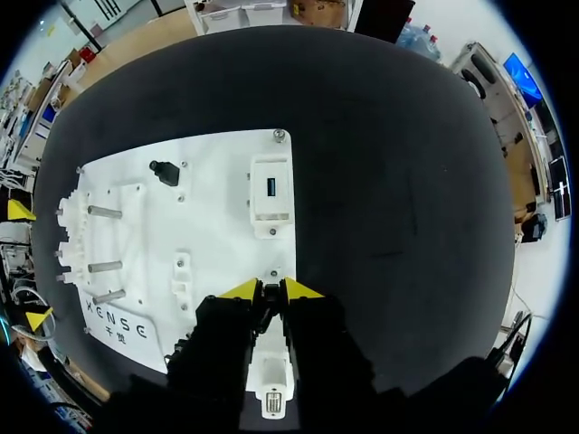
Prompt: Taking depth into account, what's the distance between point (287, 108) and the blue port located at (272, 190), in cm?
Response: 9.2 cm.

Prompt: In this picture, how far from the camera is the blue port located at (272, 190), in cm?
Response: 12.3 cm.

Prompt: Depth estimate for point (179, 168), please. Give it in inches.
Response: 5.8 in.

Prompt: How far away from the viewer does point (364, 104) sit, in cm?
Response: 16.1 cm.

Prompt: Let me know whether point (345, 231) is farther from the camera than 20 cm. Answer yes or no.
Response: No.

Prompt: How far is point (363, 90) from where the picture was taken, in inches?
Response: 6.5 in.

